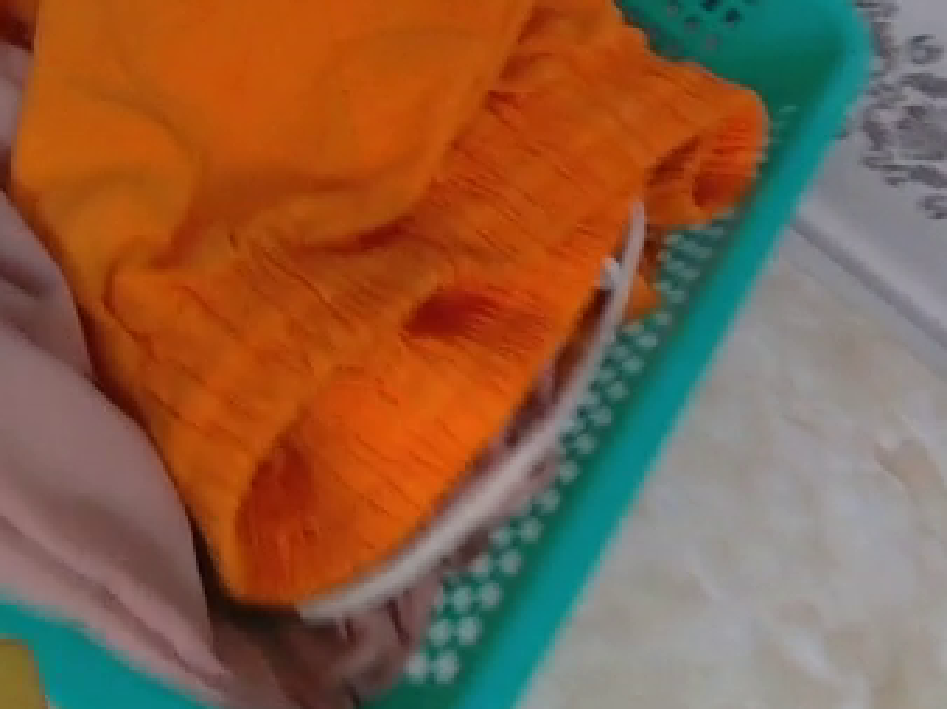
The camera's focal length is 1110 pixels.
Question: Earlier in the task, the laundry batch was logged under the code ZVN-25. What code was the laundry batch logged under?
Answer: ZVN-25

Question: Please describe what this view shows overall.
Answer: A teal plastic basket with a perforated pattern holds some clothes, including a bright orange item with a gathered band and a pale pink one. A thin white strip curves along the edge of the orange fabric. The basket sits on a light, mottled surface, with a grey-patterned white area in the upper right.

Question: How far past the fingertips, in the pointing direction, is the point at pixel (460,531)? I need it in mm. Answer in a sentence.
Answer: Depth-wise, along the approach, the point at pixel (460,531) lies in front of the fingers by 148 mm.

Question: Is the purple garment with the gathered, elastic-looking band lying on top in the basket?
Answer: No, that garment is orange.

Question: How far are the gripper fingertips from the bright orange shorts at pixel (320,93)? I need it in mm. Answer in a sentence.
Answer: The distance from the fingertips to the bright orange shorts at pixel (320,93) is 230 mm.

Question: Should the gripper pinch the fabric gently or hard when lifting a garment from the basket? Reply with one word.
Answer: Gently

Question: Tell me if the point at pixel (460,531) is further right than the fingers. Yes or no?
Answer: no

